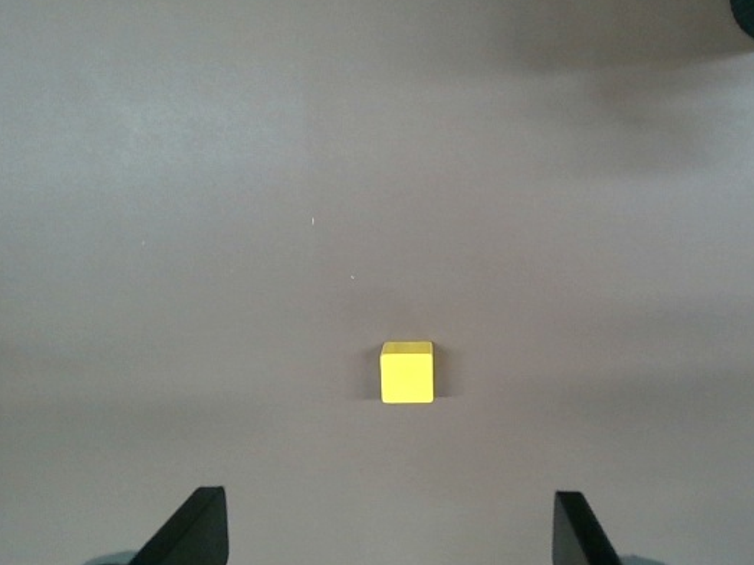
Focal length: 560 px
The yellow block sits 531 millimetres from the camera.
